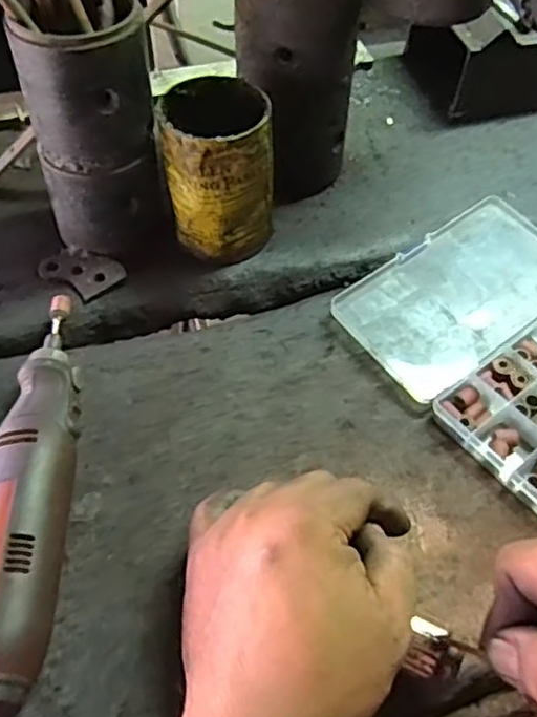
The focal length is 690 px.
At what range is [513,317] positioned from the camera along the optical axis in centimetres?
48.3

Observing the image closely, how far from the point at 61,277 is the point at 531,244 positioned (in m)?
0.354

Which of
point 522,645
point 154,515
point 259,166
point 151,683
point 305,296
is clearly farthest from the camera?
point 305,296

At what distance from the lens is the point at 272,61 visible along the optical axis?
468mm

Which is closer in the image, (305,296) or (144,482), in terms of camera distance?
(144,482)

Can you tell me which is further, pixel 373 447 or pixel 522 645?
pixel 373 447

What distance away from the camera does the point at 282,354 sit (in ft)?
1.565

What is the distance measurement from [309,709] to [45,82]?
355mm

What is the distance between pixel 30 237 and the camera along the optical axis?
0.527 meters

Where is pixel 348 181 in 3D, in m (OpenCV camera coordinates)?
(0.068, -0.150, 0.572)

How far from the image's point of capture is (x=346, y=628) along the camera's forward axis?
0.292 metres

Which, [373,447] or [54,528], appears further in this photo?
[373,447]

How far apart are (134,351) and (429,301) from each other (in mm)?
211

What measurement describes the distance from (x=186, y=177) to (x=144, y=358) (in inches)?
4.97

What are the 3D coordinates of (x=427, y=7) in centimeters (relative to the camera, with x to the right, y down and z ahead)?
(10.2, -22.5, 42.6)

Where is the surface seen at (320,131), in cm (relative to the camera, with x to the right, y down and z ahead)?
(4.0, -17.4, 51.5)

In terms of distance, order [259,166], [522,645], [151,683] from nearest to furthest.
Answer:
[522,645] → [151,683] → [259,166]

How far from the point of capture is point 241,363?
470 mm

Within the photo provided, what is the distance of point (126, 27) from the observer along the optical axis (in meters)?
0.385

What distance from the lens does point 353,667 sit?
29.0 centimetres

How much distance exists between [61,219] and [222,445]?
0.683 ft

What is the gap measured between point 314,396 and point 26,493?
188 mm

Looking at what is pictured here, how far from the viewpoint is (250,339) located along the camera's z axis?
48.2 centimetres
